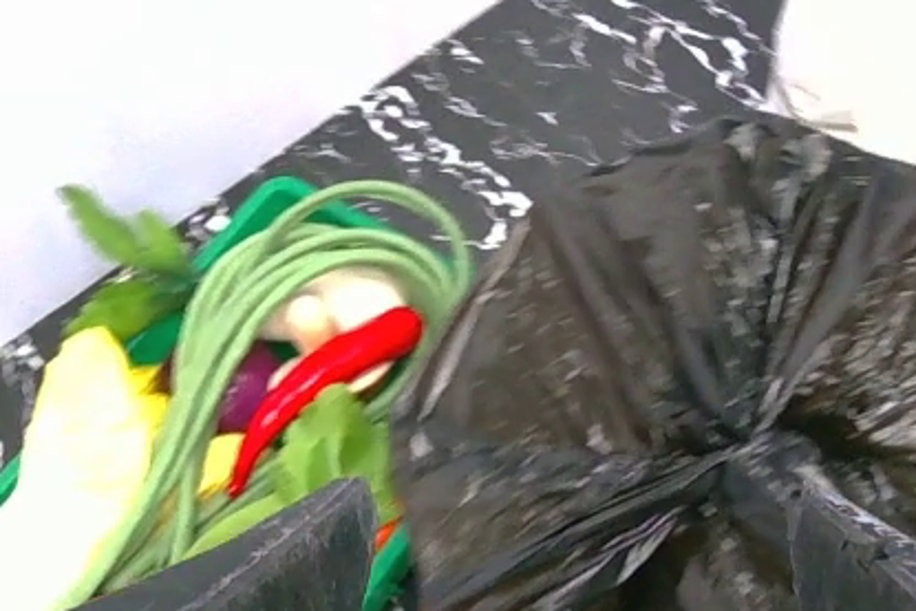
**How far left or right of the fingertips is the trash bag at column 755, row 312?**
Right: 5.1 centimeters.

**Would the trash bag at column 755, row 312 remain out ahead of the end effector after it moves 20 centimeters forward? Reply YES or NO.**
NO.

